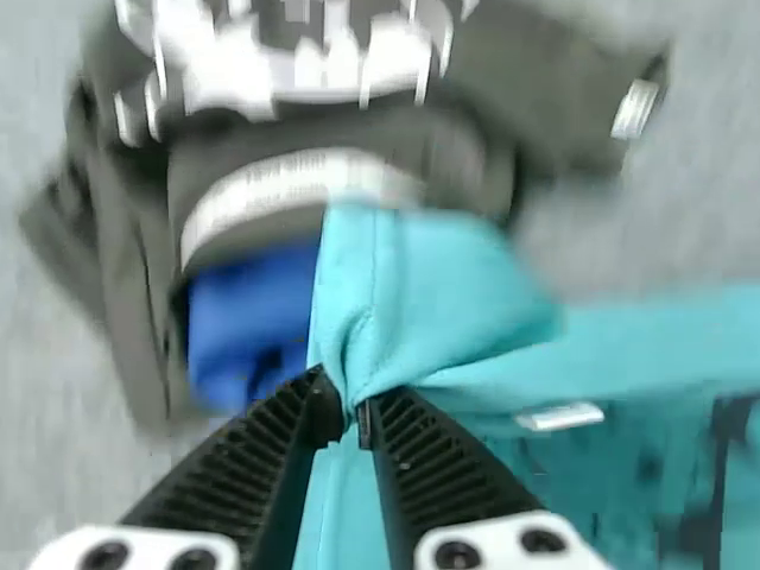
[request] How much jaw opening does the white tag at pixel (634, 109) require?
[reply] 1.5 cm
[request] What distance separates the white tag at pixel (634, 109) from the camera?
[reply] 25.4 cm
